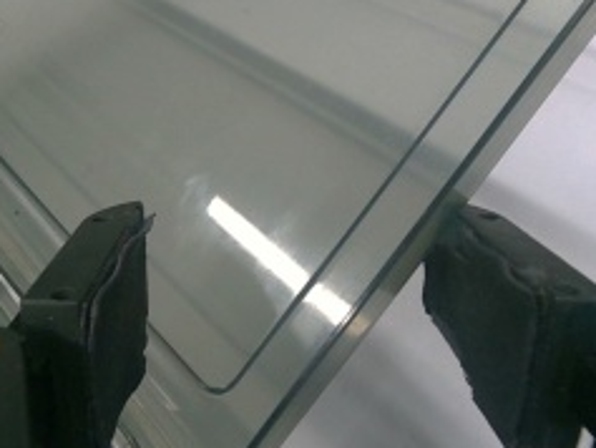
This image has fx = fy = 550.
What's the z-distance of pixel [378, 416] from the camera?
Its depth is about 5 in.
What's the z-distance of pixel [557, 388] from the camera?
Its depth is about 3 in.
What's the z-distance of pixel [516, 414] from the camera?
Its depth is about 3 in.
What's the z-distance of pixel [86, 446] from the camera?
Its depth is about 3 in.
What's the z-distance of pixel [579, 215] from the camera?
Its depth is about 6 in.
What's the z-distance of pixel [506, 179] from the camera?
Its depth is about 6 in.
